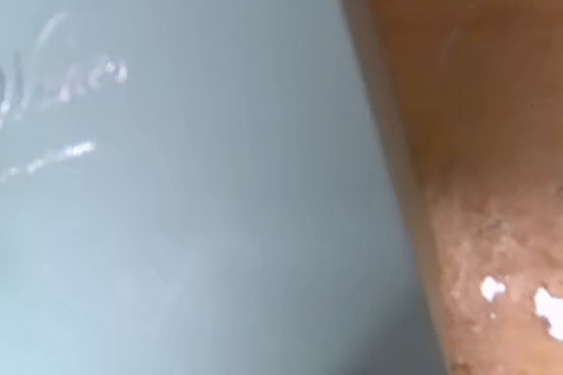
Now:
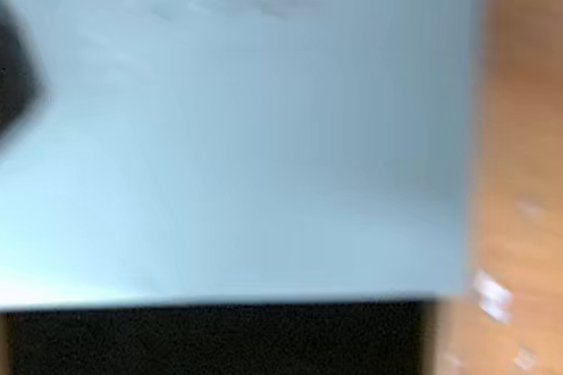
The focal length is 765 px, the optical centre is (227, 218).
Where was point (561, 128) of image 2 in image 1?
out of view
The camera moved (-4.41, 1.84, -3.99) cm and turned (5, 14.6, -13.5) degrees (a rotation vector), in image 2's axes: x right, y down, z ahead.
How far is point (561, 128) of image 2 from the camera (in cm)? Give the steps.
Same point in image 1: out of view, so can't triangulate
Estimated depth ≈ 16.1 cm
